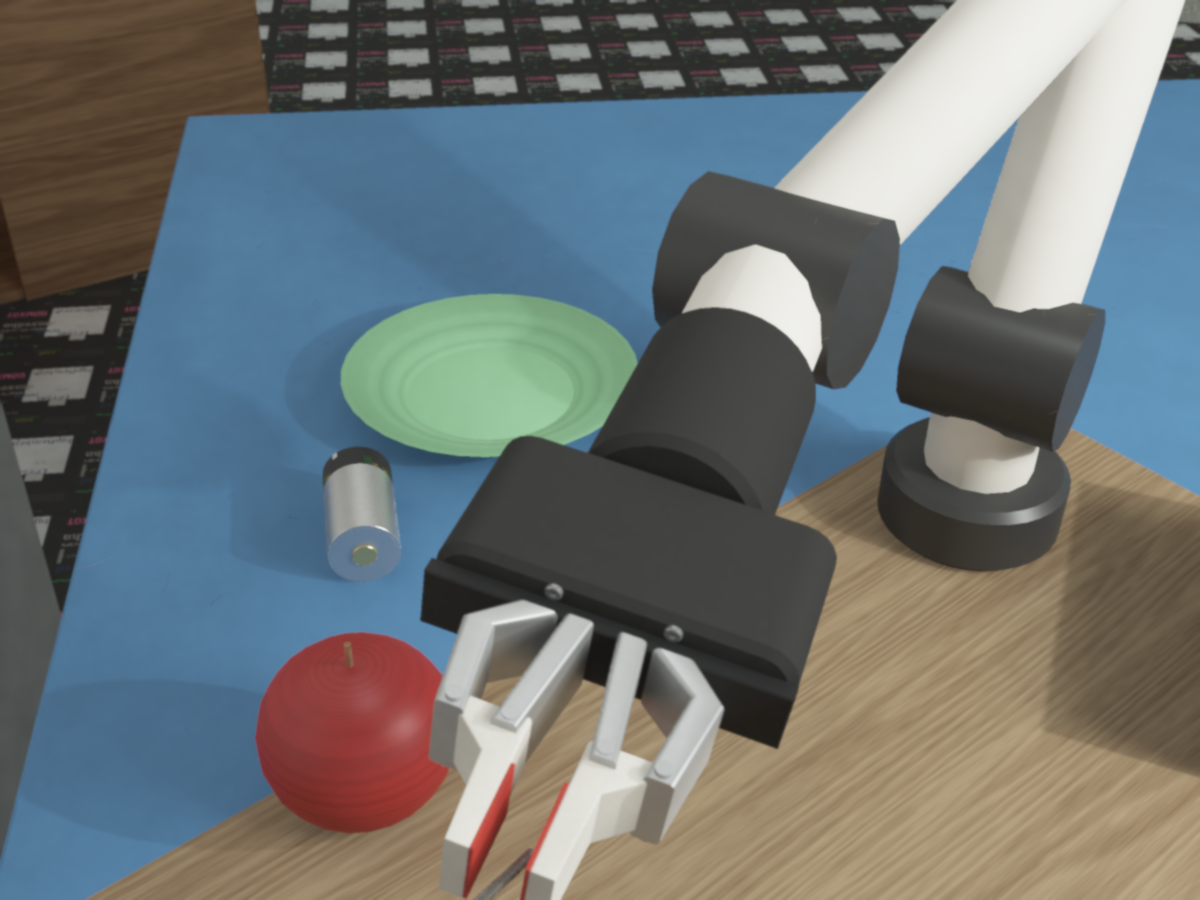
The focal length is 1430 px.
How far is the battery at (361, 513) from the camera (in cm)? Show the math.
Actual span ≈ 3.1 cm
Edges: (325, 516), (395, 511)
Apparent span = √((395 − 325)² + (516 − 511)²) = 70 px
Distance = focal length × actual span / apparent span = 1430 × 3.1 / 70 = 63.3 cm
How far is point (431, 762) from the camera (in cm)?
51.4
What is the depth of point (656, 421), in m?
0.42
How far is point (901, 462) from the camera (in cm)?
67.5
